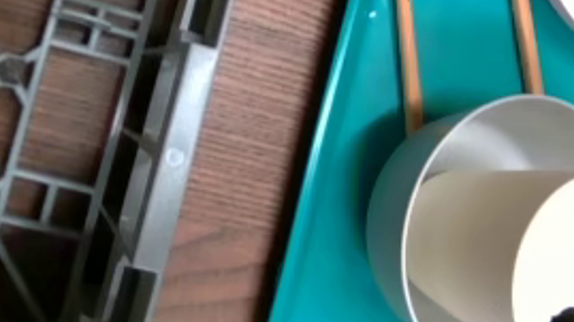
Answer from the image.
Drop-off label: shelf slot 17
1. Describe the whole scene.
A teal tray rests on a brown wood-grain surface, holding a grey round container with a pale cylindrical object inside it. Two thin, light brown sticks are also on the tray. A grey plastic lattice-like structure runs along the left side.
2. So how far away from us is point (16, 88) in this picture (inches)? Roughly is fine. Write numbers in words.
ten inches
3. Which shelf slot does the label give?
Slot 17
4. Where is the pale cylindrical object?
It is inside the grey round container.
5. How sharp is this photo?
Somewhat soft and blurry
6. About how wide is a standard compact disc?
A standard compact disc is about 12 centimetres across.
